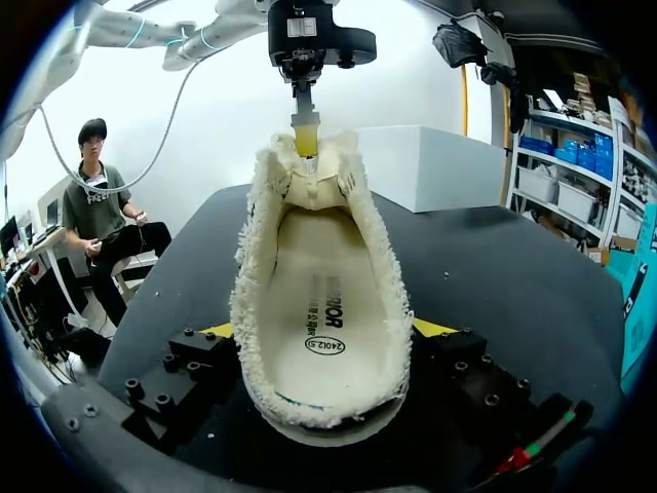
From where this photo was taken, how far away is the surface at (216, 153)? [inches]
Maybe 49.2 in.

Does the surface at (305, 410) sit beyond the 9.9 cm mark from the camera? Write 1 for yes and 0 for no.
0

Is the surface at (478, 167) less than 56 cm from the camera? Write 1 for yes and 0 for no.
1

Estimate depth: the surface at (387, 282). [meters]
Close to 0.089 m.

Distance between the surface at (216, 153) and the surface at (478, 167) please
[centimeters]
It comes to 149.6 cm.

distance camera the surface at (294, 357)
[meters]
Looks like 0.082 m.

